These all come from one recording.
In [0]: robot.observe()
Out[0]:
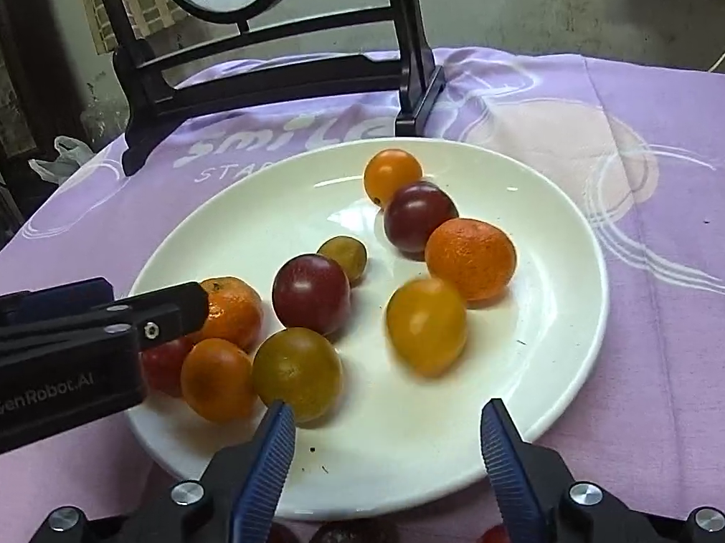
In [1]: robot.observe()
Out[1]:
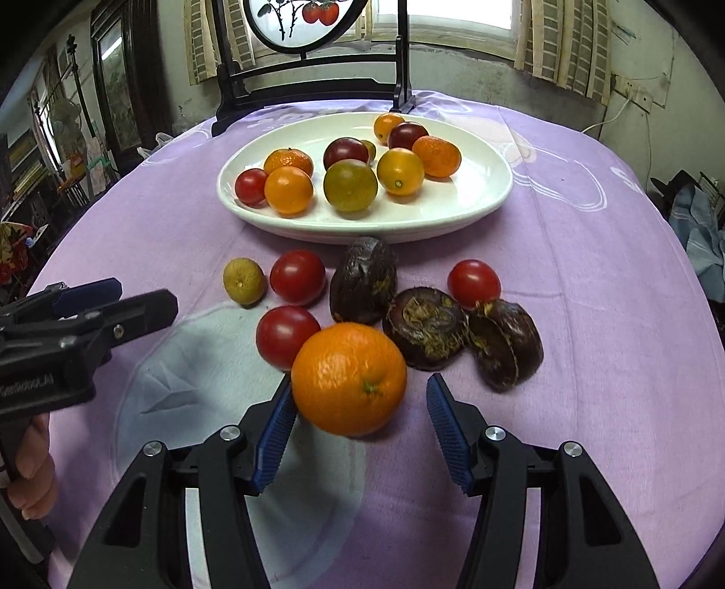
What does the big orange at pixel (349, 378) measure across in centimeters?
4.2 cm.
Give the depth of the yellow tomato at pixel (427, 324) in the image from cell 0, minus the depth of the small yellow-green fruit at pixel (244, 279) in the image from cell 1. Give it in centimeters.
3.6 cm.
